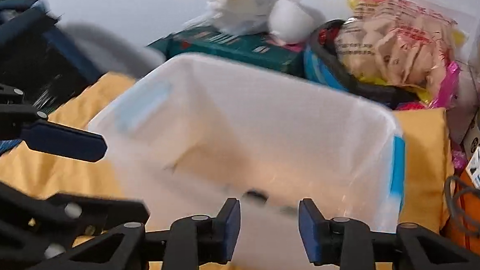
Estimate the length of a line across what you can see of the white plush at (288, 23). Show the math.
Physical size ≈ 7.9 cm
Edges: (276, 39), (301, 7)
Size in the image = √((301 - 276)² + (39 - 7)²) = 41 px
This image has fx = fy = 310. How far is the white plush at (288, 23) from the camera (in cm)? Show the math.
Distance = focal length · physical size / size in the image = 310 · 7.9 / 41 = 59.7 cm
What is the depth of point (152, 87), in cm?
31.1
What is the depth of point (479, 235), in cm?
23.1
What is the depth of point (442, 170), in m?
0.367
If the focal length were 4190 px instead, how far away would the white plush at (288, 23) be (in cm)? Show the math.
Distance = focal length · physical size / size in the image = 4190 · 7.9 / 41 = 807.3 cm
